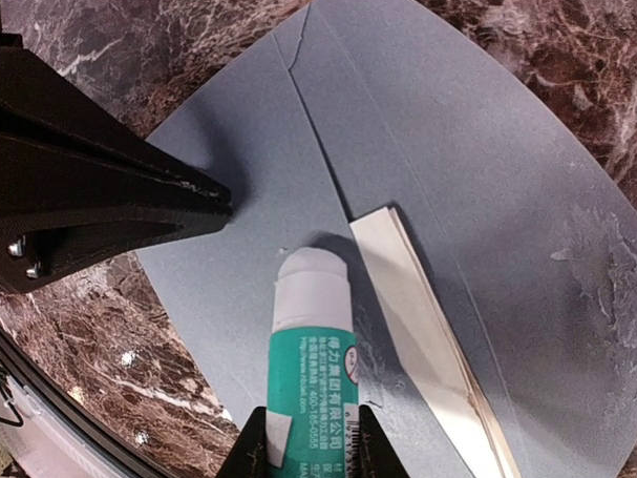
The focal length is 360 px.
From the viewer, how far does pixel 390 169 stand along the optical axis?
0.307 feet

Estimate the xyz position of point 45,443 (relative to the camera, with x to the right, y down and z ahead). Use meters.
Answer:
(-0.324, 0.245, 0.294)

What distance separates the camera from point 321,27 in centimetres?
8.9

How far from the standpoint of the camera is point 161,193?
86 mm

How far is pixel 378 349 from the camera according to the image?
0.353ft

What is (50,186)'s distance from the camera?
6.2cm

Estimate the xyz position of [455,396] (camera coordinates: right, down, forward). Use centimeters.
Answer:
(4.4, 5.0, 10.2)

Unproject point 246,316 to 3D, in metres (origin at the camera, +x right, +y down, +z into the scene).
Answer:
(-0.025, 0.027, 0.123)

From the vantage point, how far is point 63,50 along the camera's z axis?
12.9 centimetres

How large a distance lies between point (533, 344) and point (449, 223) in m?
0.045

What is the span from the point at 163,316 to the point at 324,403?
3.82 inches

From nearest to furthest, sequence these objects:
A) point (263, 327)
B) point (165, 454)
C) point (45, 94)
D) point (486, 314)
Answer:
point (45, 94) < point (486, 314) < point (263, 327) < point (165, 454)

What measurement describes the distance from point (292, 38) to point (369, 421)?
0.104 meters

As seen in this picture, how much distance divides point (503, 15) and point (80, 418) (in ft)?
1.132

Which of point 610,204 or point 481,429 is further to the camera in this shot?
point 481,429

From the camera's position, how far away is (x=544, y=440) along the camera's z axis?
9.7 centimetres

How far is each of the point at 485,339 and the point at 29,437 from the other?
1.822 feet

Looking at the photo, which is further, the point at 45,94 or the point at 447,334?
the point at 447,334

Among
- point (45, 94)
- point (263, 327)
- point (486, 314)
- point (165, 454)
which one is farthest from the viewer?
point (165, 454)

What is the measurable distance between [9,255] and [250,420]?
0.253ft

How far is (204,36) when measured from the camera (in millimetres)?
103

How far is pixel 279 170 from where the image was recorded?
0.105 m
